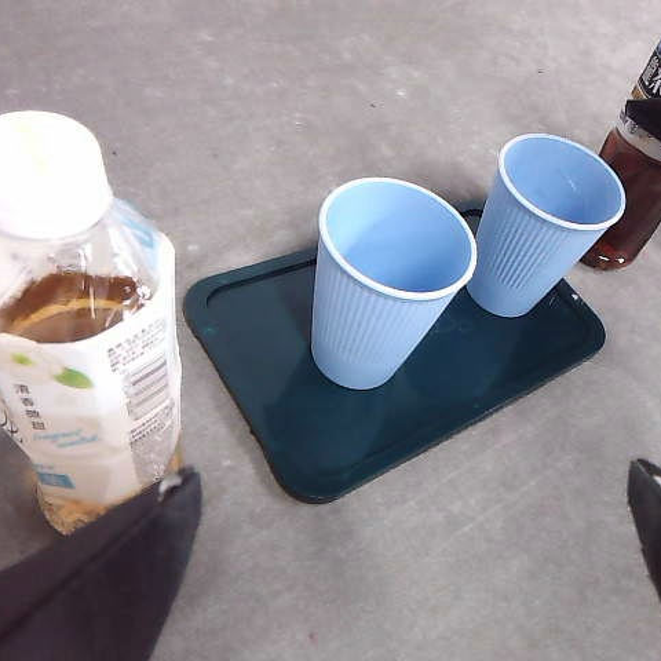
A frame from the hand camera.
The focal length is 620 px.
Report fingertip-to-cap @ (35, 164) range. Use centimeters. Answer: 12.2
Estimate how much forward motion is left before the fingertips come level with the bottle @ (73, 351). Use centimeters. Answer: 5.8
Side offset from my fingertips to the bottle @ (73, 351)? Use centimeters. Answer: left by 9.7
In the wrist camera's image, what's the vertical gap between the bottle @ (73, 351) and the gripper's pointing direction? Use centimeters. Answer: up by 0.4
